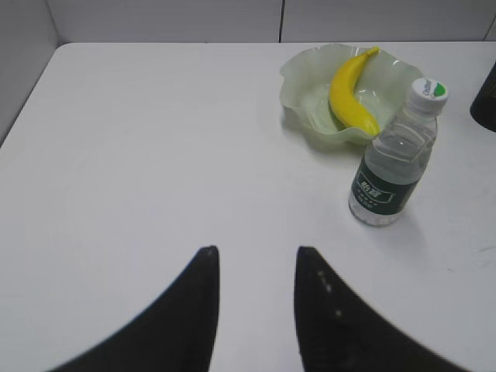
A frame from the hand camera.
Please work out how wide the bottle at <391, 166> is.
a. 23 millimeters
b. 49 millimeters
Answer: b. 49 millimeters
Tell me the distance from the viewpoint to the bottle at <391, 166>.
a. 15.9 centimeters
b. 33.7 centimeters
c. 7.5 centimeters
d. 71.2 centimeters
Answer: b. 33.7 centimeters
